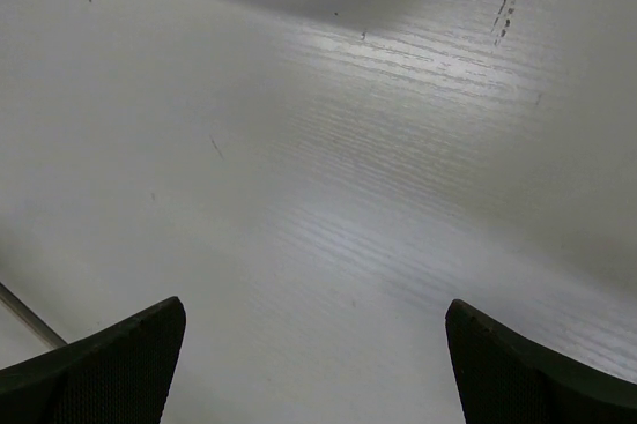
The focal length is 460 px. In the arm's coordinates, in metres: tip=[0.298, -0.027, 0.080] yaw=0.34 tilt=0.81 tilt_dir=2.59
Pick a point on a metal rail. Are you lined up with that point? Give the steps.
Metal rail: pixel (41, 327)
Spot straight below the gripper: (405, 257)
Error right in the picture ≈ -0.396 m
Error up in the picture ≈ -0.140 m
Picture right, in the arm's axes = (cos(yaw), sin(yaw)) = (cos(0.34), sin(0.34)) = (0.943, 0.333)
Picture up, in the arm's axes = (-sin(yaw), cos(yaw)) = (-0.333, 0.943)
Move = error right × picture right + error up × picture up = -0.396 × (0.943, 0.333) + (-0.140) × (-0.333, 0.943) = (-0.327, -0.264) m
Target = tip + move = (0.298, -0.027) + (-0.327, -0.264) = (-0.029, -0.291) m
Length of the move = √((-0.327)² + (-0.264)²) = 0.420 m
Lined up (within 0.02 m)? 0.420 ≥ 0.02, so no
